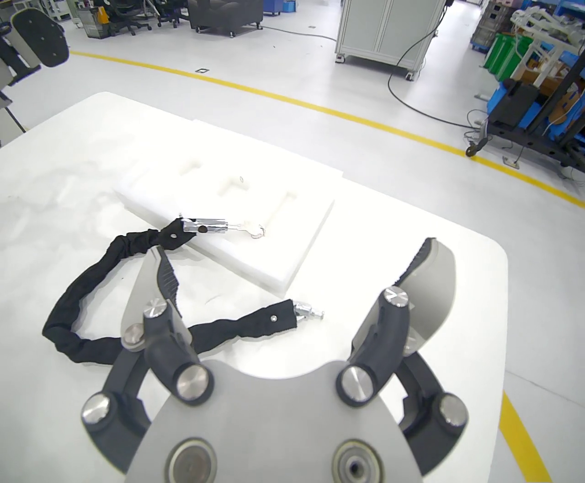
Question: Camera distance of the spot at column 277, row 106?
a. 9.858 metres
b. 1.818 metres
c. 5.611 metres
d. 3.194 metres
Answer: b

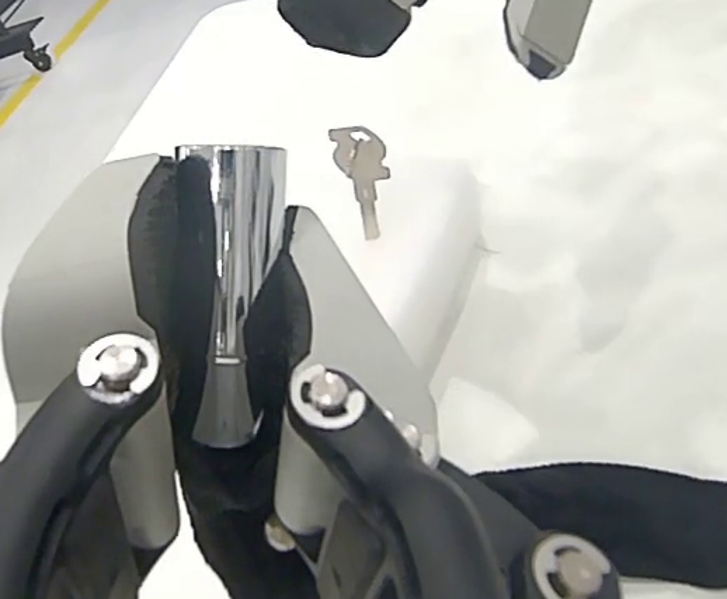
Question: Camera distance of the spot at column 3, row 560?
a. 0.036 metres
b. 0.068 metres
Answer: b

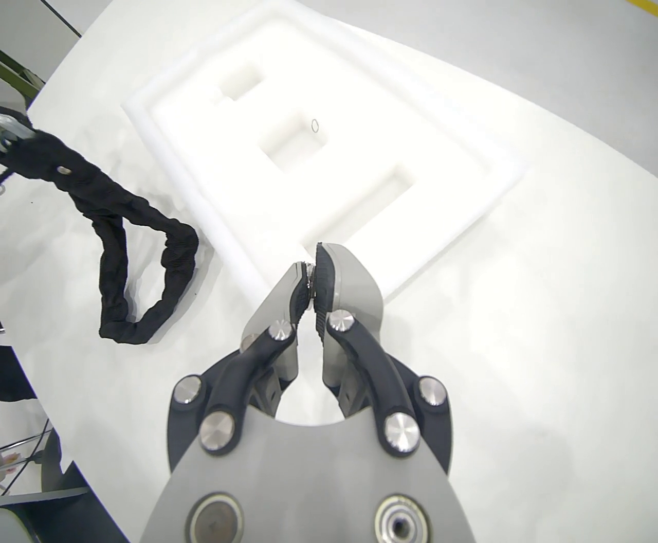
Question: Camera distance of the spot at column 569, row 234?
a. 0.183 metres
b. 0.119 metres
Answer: a

